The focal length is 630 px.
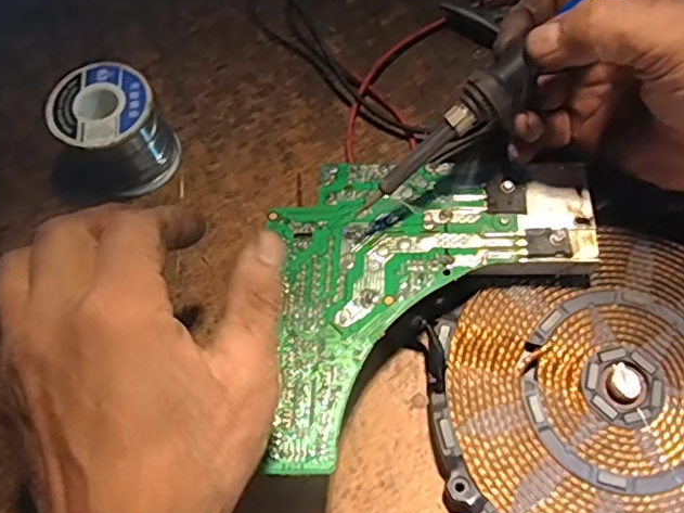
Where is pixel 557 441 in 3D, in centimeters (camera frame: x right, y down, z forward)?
(10.1, 8.6, 28.2)

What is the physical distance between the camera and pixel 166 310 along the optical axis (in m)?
0.224

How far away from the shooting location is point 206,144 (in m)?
0.379

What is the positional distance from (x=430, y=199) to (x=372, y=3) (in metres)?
0.167

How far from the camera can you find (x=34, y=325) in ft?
0.735

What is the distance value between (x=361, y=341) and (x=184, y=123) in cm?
18.7

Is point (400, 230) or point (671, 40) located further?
point (400, 230)

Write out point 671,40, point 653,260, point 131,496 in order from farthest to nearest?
point 653,260 > point 671,40 > point 131,496

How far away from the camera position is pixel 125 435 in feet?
0.688

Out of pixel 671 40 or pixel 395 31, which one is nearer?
pixel 671 40

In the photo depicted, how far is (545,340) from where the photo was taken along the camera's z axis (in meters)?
0.303

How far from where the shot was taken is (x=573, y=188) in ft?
1.037

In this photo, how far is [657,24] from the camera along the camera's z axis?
0.239 meters

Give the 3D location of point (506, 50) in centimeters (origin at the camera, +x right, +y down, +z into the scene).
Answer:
(7.6, -9.5, 28.6)

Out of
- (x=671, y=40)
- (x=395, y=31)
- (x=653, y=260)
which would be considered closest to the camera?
(x=671, y=40)

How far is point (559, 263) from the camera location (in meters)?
0.297

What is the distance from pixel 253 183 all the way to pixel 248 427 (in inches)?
6.89

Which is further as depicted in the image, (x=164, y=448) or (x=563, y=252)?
(x=563, y=252)

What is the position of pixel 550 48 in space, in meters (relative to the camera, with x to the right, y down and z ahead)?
(0.088, -0.088, 0.261)

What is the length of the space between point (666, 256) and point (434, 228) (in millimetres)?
123

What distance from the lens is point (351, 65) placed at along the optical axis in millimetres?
388

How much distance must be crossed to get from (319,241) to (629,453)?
0.591 feet

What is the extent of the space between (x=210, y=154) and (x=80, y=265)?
5.94 inches
